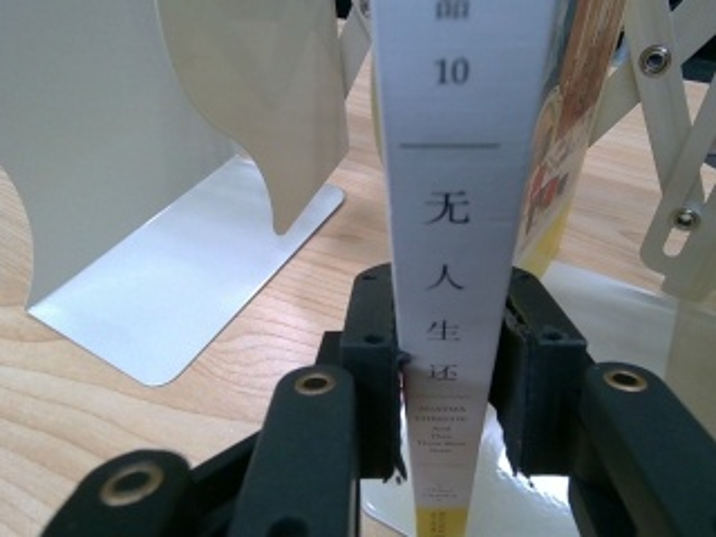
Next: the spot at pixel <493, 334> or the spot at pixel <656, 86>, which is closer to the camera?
The spot at pixel <493, 334>, I think.
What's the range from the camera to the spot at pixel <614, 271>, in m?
Its depth is about 0.212 m.
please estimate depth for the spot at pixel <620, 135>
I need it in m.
It's 0.286 m away.
